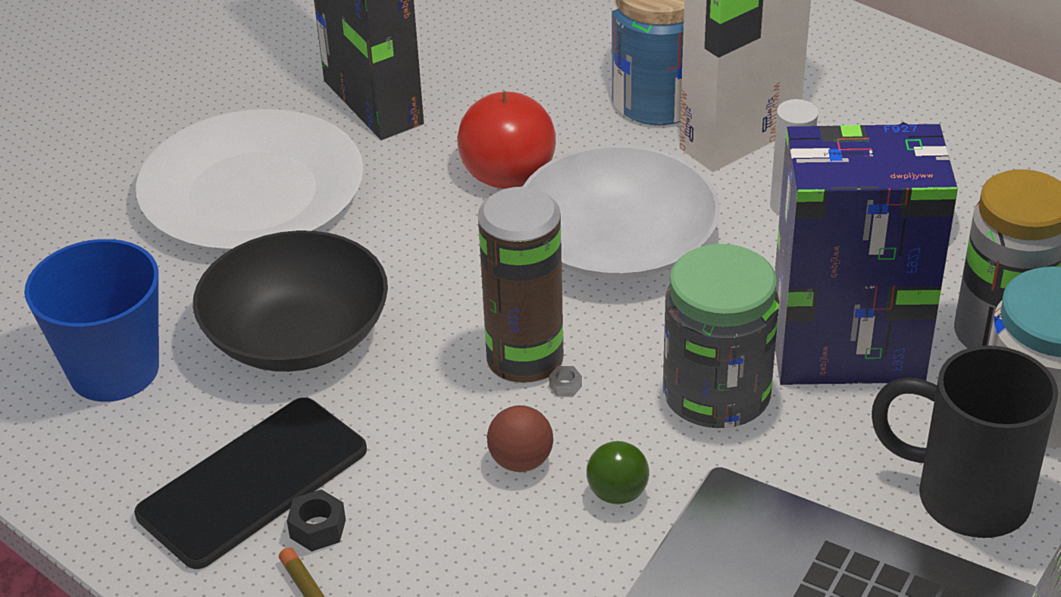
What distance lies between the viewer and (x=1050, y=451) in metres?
1.162

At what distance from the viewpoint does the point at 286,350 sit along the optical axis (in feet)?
4.092

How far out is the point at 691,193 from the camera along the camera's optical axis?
1.339 meters

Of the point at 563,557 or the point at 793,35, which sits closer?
the point at 563,557

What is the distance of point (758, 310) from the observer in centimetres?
112.0

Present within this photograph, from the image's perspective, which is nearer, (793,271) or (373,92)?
(793,271)

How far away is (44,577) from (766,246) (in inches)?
51.74

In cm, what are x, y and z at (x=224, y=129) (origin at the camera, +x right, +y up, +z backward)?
(-24.2, 13.3, -142.5)

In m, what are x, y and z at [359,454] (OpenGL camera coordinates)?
(-0.111, -0.101, -1.169)

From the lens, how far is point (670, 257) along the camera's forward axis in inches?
51.35

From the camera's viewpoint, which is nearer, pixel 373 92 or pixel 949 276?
pixel 949 276

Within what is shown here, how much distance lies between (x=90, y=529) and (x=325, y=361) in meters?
0.188

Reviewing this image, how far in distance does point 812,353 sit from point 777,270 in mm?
64

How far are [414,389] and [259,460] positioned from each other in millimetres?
120

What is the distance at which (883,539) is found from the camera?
1.096 m

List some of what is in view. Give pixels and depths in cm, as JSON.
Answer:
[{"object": "cup", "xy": [95, 295], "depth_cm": 124.0}, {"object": "box", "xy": [861, 251], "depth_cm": 113.4}]

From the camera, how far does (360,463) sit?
1.171 metres

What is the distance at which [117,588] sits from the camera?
1.099m
